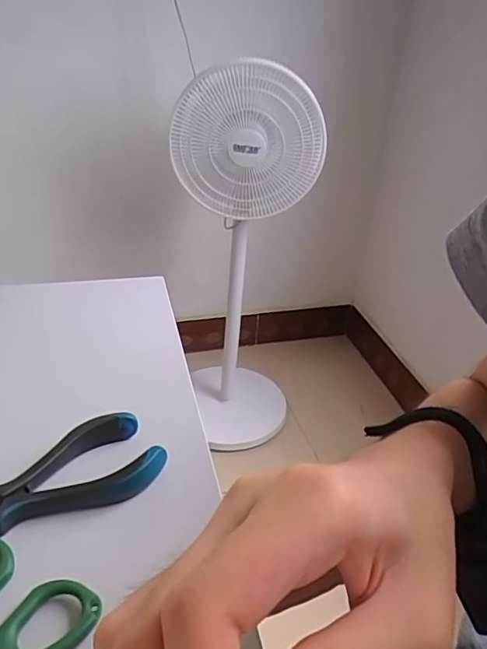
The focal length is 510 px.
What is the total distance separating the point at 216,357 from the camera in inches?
68.19

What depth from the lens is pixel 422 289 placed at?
4.611 ft

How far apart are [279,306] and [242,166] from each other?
0.776 meters

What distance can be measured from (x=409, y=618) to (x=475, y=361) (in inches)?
55.28

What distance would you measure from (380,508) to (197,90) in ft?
3.581

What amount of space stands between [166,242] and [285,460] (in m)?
0.741

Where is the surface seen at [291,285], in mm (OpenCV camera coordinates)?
(154, -127, 1657)

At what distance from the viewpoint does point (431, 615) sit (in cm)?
13.5

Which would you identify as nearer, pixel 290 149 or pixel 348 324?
pixel 290 149

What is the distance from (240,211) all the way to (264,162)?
127 millimetres

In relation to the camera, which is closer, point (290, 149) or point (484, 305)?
point (484, 305)

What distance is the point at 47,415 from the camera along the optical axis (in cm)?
53.2

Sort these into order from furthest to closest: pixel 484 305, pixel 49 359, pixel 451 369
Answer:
pixel 451 369, pixel 49 359, pixel 484 305

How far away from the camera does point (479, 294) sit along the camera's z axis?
0.287 m

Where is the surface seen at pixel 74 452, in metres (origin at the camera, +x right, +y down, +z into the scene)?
(-0.093, 0.070, 0.283)

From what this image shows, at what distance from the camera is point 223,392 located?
1.533 metres

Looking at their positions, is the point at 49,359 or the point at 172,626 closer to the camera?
the point at 172,626

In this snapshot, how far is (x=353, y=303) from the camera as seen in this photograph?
6.041 feet

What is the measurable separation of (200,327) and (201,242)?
0.301 meters

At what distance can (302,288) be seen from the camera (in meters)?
1.708

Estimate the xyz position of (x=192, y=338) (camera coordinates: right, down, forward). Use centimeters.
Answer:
(-17.6, 4.7, 177.6)

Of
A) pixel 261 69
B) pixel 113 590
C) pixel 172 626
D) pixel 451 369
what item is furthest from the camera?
pixel 451 369

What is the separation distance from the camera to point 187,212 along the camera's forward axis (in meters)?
1.452
